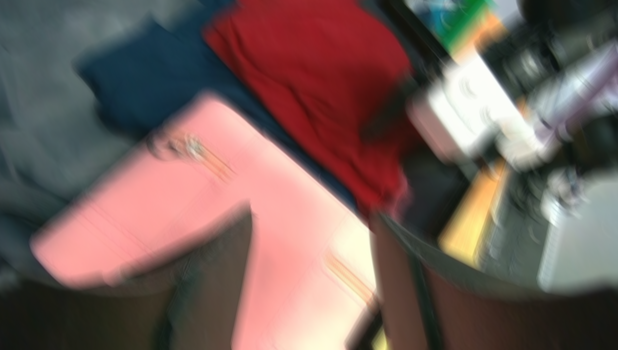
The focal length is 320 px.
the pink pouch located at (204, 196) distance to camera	0.194 m.
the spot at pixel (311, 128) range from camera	0.303 m.
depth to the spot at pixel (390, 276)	0.111 m.
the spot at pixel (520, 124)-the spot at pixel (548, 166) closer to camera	The spot at pixel (520, 124).
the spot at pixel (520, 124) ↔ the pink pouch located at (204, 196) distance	0.192 m.
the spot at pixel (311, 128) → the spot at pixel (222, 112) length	0.107 m.
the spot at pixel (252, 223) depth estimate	0.140 m.
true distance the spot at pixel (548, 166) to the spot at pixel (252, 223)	0.548 m.
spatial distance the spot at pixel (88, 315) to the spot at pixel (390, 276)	0.091 m.
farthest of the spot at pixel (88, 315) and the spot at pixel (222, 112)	The spot at pixel (222, 112).
